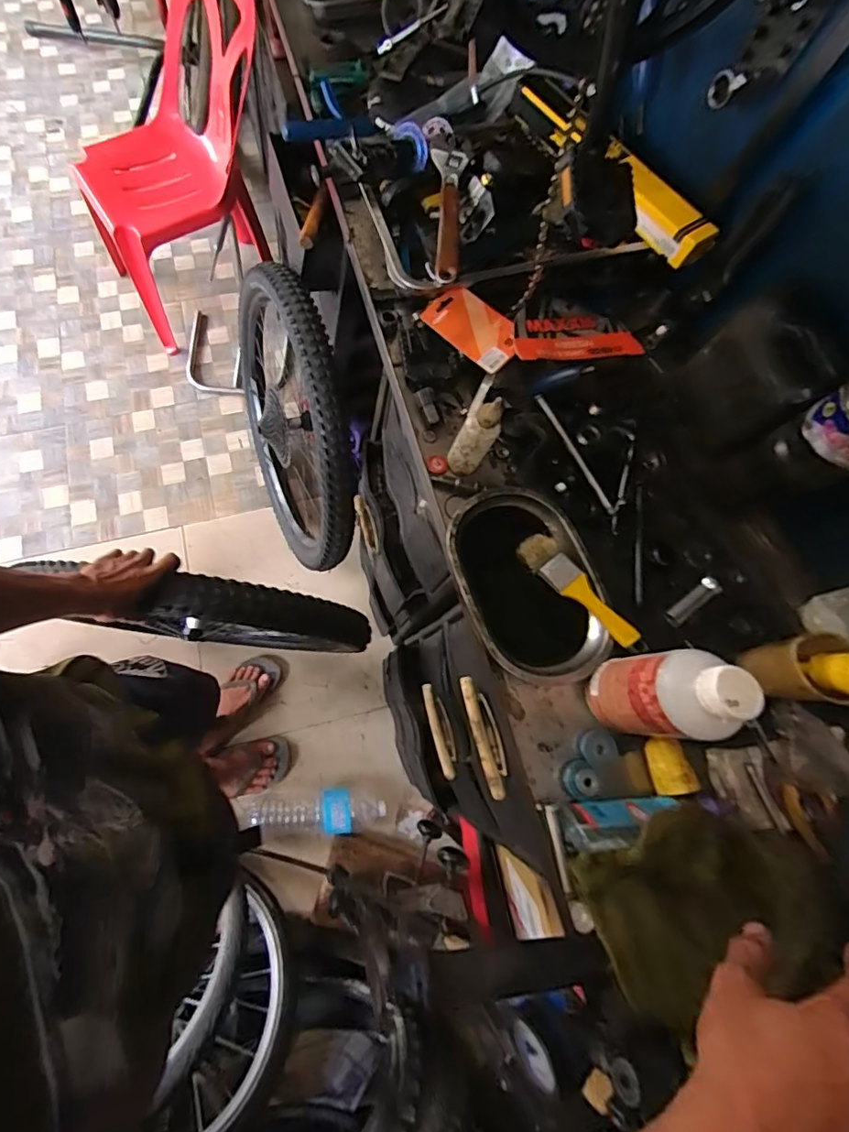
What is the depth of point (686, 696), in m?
0.46
